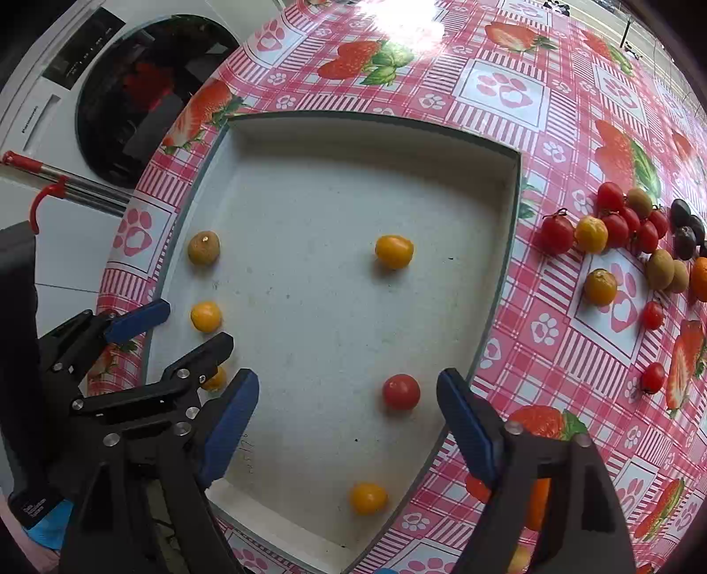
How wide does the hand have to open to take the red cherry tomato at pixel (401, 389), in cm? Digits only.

2.0

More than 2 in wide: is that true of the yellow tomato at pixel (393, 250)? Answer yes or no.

No.

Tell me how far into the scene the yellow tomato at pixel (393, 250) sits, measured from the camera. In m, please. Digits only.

0.140

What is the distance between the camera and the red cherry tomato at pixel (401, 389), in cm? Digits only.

13.7

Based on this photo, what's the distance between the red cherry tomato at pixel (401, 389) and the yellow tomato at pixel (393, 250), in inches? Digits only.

2.9

